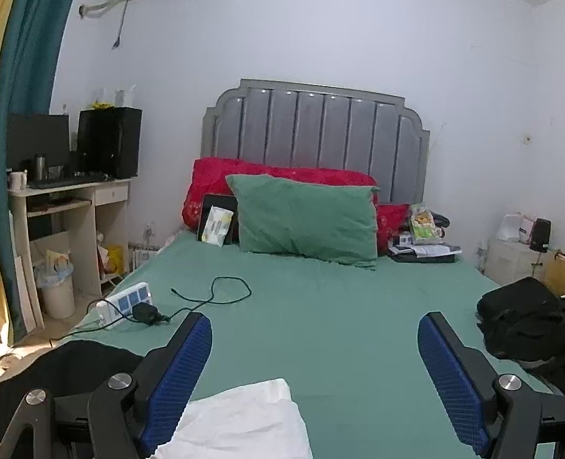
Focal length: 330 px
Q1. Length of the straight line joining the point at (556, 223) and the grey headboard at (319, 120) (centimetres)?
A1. The distance is about 187.0 cm.

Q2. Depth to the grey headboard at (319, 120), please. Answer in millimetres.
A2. The depth is 1921 mm.

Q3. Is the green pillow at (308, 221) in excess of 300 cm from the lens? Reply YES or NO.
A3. NO

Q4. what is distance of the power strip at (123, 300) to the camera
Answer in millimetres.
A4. About 775 mm.

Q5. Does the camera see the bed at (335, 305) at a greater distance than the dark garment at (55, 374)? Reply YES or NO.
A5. YES

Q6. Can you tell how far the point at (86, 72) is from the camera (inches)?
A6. Close to 72.8 in.

